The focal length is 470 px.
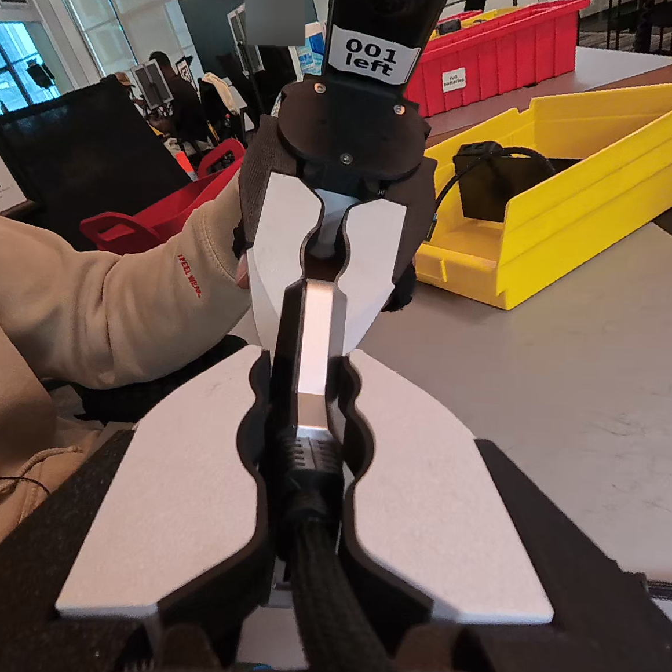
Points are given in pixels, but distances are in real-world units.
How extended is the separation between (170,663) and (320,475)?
0.160 ft

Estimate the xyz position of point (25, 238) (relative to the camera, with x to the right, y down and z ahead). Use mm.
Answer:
(-291, -87, 430)

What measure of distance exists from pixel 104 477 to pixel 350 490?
4.4cm

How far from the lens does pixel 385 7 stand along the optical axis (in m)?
0.196

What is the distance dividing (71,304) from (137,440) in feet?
1.314

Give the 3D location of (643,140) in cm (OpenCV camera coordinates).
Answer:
(25.7, -16.0, 43.1)

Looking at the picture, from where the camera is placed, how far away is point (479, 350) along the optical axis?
15.57 inches

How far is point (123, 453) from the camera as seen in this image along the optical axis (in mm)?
84

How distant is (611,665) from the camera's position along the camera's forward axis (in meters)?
0.056

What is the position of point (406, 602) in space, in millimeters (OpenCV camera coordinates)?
(10, 39, 64)

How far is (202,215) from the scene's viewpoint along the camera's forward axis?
37.2 centimetres

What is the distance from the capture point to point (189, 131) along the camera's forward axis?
4.300 m

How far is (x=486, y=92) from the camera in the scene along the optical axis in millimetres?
929

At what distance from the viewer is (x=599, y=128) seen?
0.575m

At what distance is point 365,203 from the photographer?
227mm
